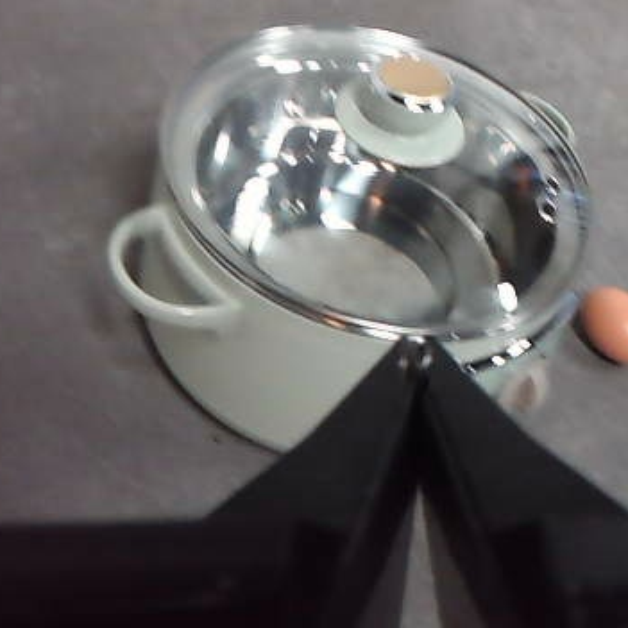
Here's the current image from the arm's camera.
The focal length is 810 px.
Query: In the picture, would the egg at (619, 324) be moved right or left to get to the lid at (376, 185)?
(A) left (B) right
Result: A
Query: Which vertical direction in the frame gets the lid at (376, 185) over to the egg at (619, 324)?
(A) down (B) up
Result: A
Query: Is a 700 mm forward movement of the gripper going to overshoot the egg at (619, 324) with the fingertips?
(A) Yes (B) No
Result: A
